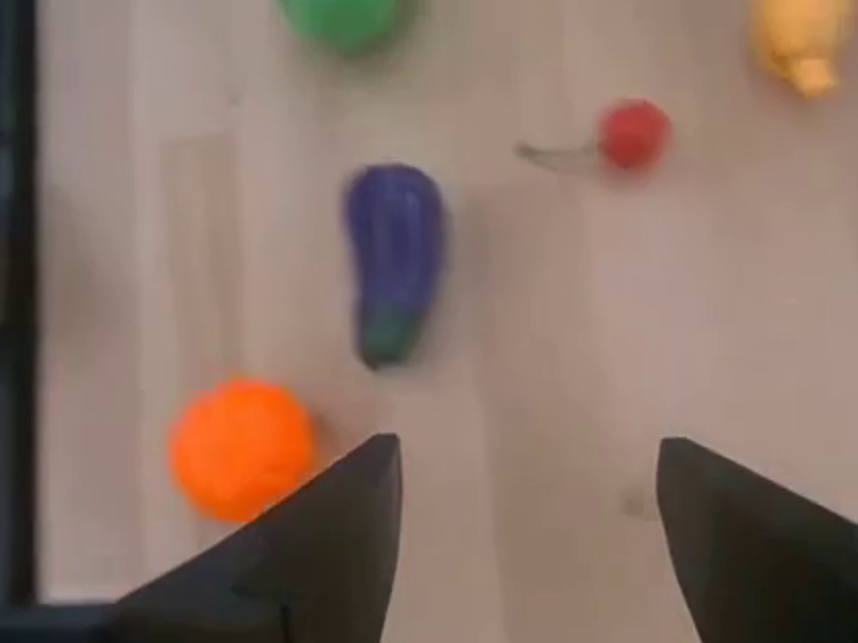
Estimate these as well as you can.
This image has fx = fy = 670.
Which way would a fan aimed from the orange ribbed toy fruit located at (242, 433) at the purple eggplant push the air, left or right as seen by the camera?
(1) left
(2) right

2

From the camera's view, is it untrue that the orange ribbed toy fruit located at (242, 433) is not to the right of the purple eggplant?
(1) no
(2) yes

1

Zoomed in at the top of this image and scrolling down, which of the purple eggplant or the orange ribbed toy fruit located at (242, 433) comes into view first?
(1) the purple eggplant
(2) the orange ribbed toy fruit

1

